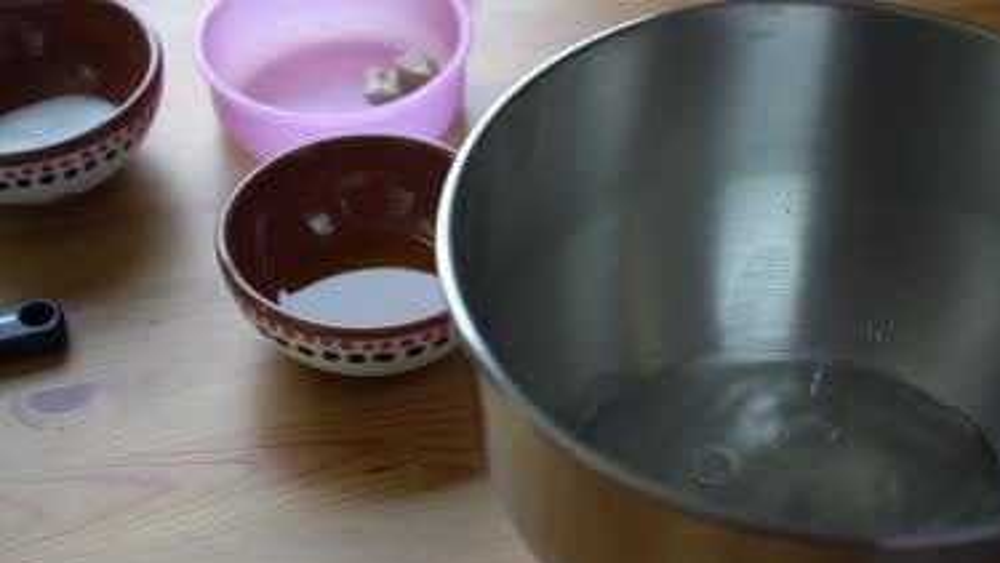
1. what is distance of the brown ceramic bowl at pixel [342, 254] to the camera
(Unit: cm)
I'd say 95.0 cm.
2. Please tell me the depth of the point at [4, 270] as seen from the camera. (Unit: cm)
93.4 cm or so.
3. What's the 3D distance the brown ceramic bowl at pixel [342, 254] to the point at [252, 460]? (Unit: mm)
It's about 118 mm.
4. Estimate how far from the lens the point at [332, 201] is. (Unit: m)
Roughly 0.951 m.
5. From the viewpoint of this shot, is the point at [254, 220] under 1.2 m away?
yes
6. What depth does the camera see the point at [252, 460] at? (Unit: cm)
It's roughly 86.9 cm from the lens.
